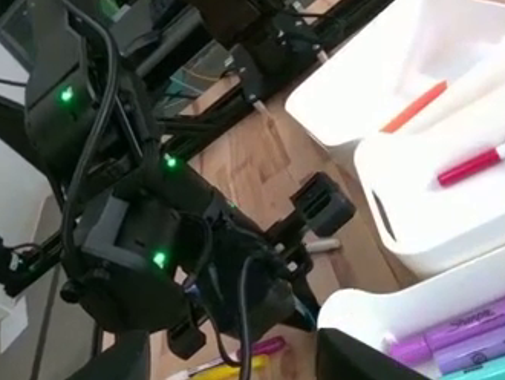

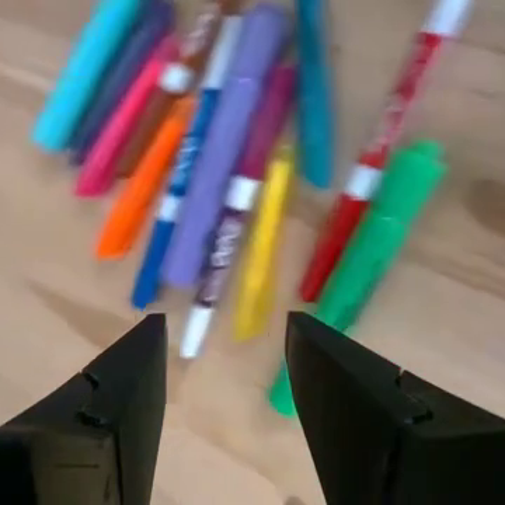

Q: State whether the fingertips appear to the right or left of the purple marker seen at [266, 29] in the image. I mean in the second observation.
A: left
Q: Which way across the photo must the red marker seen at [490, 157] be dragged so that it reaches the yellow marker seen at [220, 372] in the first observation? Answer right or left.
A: left
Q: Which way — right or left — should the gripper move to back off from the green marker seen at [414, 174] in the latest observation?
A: left
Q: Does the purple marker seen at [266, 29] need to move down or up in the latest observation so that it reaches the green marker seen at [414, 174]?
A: down
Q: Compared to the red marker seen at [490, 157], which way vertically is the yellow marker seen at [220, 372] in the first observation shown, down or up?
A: down
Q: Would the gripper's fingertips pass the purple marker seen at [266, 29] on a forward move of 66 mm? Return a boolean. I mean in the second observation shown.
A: false
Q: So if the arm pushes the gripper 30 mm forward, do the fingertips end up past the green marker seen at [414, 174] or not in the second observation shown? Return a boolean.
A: false
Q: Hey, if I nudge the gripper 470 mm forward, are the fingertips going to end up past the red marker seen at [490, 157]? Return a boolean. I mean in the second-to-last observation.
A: true
